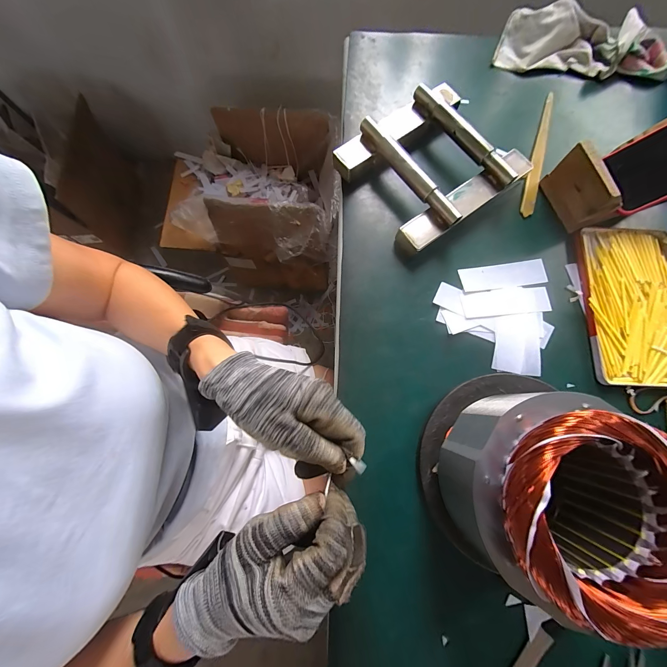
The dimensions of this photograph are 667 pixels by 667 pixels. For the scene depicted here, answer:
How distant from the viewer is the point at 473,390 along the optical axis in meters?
0.323

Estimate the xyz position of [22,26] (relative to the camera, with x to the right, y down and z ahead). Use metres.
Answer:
(-0.938, -0.927, 0.860)

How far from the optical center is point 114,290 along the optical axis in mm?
283

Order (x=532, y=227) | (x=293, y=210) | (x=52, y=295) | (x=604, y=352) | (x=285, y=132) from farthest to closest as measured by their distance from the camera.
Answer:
1. (x=285, y=132)
2. (x=293, y=210)
3. (x=532, y=227)
4. (x=604, y=352)
5. (x=52, y=295)

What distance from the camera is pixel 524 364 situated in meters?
0.335

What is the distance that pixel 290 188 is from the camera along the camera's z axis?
909 mm

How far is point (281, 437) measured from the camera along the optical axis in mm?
200

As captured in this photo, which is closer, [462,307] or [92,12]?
[462,307]

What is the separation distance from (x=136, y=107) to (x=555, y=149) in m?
1.440

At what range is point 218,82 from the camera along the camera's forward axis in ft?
3.333

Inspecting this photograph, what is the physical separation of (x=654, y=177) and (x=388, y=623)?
0.566m

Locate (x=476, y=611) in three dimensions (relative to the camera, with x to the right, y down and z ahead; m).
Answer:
(0.143, 0.278, 0.285)

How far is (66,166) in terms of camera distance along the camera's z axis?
934 millimetres

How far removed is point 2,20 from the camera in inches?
33.32

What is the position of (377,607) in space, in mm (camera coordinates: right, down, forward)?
(45, 279, 289)

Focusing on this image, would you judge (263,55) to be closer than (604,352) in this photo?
No

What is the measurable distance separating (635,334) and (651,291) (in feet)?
0.203

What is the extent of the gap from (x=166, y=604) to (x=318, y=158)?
1.033m

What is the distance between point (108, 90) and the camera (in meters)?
1.043

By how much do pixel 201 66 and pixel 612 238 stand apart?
51.40 inches

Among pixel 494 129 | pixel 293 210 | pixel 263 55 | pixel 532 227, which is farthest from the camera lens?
pixel 263 55

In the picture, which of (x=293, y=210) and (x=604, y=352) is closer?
(x=604, y=352)

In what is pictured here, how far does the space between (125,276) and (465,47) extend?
58.6 cm
